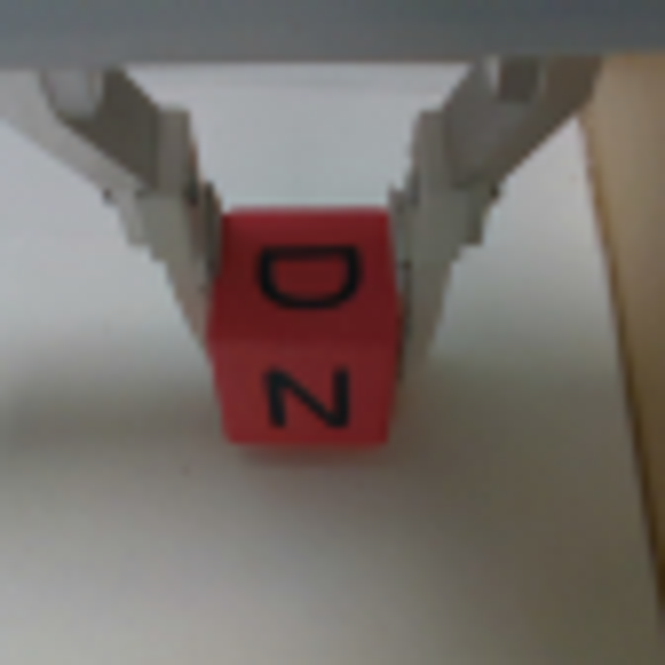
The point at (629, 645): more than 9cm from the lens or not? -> yep
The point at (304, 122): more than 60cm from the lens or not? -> nope
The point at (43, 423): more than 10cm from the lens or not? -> yep
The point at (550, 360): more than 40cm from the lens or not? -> nope
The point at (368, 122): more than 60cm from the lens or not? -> nope
